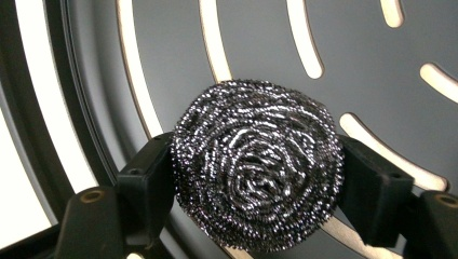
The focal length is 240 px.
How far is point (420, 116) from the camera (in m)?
0.108
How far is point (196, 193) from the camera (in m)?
0.068
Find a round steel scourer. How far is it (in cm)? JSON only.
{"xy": [258, 154], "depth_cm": 6.3}
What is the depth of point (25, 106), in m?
0.121
